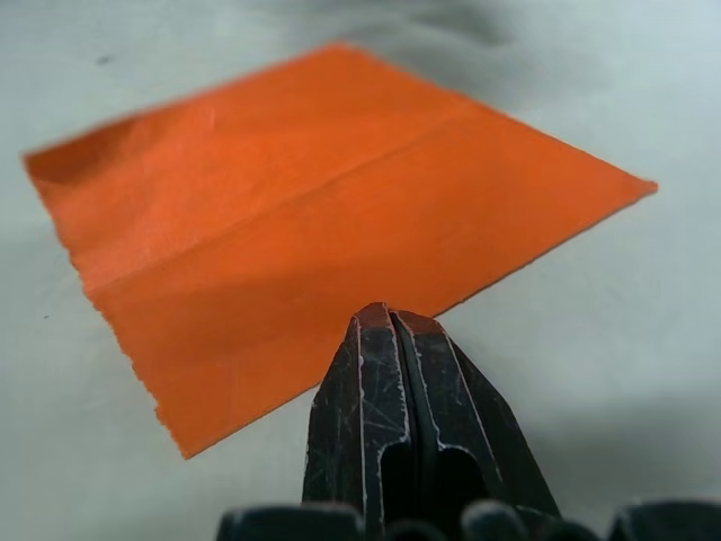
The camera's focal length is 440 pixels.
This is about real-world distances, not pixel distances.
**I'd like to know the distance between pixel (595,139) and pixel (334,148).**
8.3 centimeters

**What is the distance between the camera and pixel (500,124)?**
14.5 centimeters

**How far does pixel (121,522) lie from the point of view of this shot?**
8.4 centimeters

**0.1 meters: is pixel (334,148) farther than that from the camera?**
yes

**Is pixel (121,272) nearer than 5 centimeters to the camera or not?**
no

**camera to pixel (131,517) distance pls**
8.5 centimeters

